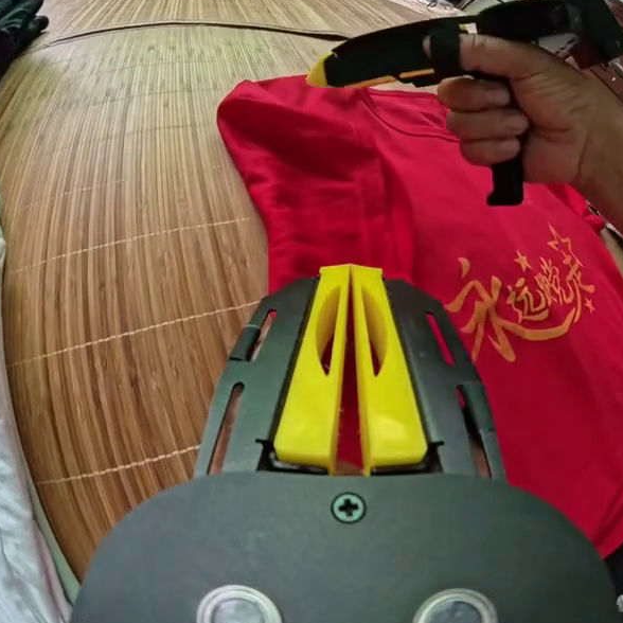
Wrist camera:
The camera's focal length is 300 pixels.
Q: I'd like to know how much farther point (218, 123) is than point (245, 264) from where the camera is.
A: Estimated 3.3 cm.
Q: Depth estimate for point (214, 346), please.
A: I'd say 16.5 cm.
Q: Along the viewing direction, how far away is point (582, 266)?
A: Estimated at 30.8 cm.
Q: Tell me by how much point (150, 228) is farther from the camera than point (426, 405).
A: Close to 10.8 cm.
